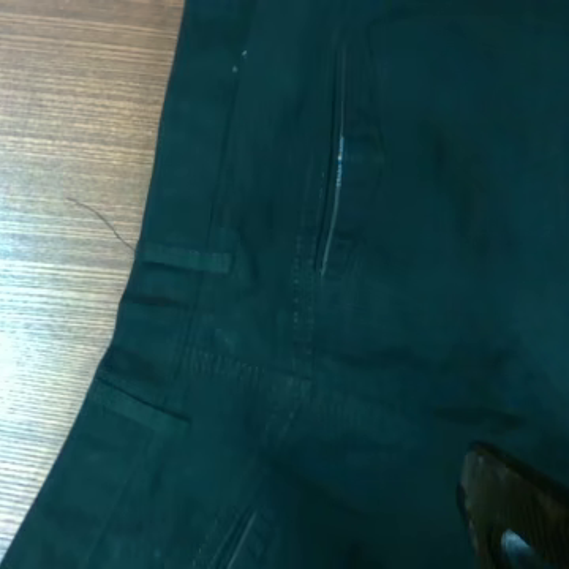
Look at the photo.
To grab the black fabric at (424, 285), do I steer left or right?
right

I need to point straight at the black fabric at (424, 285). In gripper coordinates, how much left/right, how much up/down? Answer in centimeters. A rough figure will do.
Move the gripper 11 cm to the right and 4 cm down.

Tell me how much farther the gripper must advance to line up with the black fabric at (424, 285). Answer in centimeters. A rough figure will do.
17 cm in the pointing direction.

